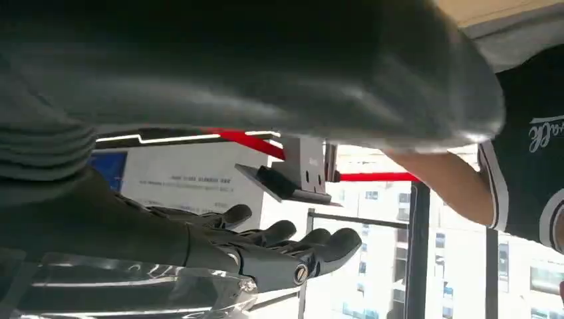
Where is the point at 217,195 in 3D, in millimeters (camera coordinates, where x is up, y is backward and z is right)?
(-404, -3472, -787)

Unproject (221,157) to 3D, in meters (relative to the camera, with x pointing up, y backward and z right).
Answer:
(0.046, -3.518, -0.748)

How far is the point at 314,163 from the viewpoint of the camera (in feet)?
4.28

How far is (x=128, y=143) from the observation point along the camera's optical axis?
486.4cm

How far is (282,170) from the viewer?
1241 mm

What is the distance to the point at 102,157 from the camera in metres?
5.30

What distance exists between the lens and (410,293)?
2.92 metres

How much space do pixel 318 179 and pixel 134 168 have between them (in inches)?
161.43

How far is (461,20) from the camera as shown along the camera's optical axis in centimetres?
45.7

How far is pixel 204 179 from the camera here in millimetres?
3614

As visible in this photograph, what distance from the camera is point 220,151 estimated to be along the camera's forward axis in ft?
11.59

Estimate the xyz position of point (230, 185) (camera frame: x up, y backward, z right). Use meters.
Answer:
(-0.284, -3.382, -0.610)

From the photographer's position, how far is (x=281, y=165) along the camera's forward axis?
124.9 centimetres
